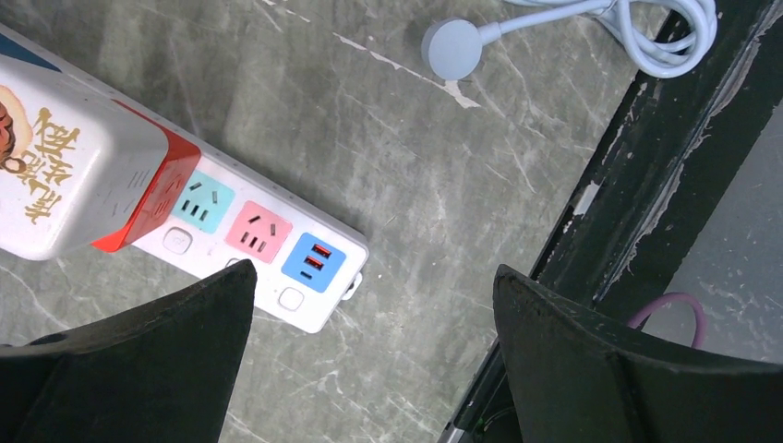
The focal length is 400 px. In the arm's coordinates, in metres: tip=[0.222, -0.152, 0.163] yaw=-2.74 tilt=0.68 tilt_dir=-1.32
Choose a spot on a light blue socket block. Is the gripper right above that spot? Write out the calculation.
Light blue socket block: pixel (295, 267)
Where the gripper would land: (357, 201)
Gap right in the picture ≈ -0.045 m
Gap up in the picture ≈ -0.041 m
Picture right, in the arm's axes = (cos(yaw), sin(yaw)) = (cos(-2.74), sin(-2.74)) = (-0.920, -0.391)
Picture up, in the arm's axes = (-sin(yaw), cos(yaw)) = (0.391, -0.920)
Move = gap right × picture right + gap up × picture up = -0.045 × (-0.920, -0.391) + (-0.041) × (0.391, -0.920) = (0.025, 0.055) m
Target = tip + move = (0.222, -0.152) + (0.025, 0.055) = (0.247, -0.097) m
Distance to move = √(0.025² + 0.055²) = 0.060 m
Lined up (within 0.02 m)? 0.060 ≥ 0.02, so no
